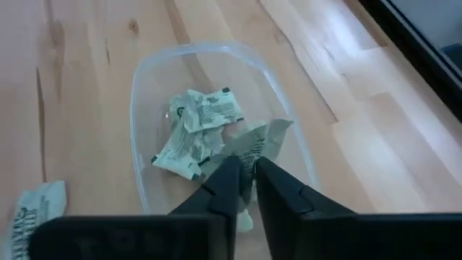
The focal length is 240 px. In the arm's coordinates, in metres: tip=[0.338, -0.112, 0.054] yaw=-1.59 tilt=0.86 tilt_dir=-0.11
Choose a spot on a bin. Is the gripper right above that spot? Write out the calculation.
Bin: pixel (144, 86)
Spot straight below the gripper: (234, 198)
Gap right in the image ≈ -0.077 m
Gap up in the image ≈ 0.090 m
Image right, in the arm's axes = (cos(yaw), sin(yaw)) = (cos(-1.59), sin(-1.59)) = (-0.019, -1.000)
Image up, in the arm's axes = (-sin(yaw), cos(yaw)) = (1.000, -0.019)
Move = gap right × image right + gap up × image up = -0.077 × (-0.019, -1.000) + 0.090 × (1.000, -0.019) = (0.091, 0.075) m
Target = tip + move = (0.338, -0.112) + (0.091, 0.075) = (0.429, -0.037) m
Distance to move = √(0.091² + 0.075²) = 0.118 m
Lined up (within 0.02 m)? 0.118 ≥ 0.02, so no
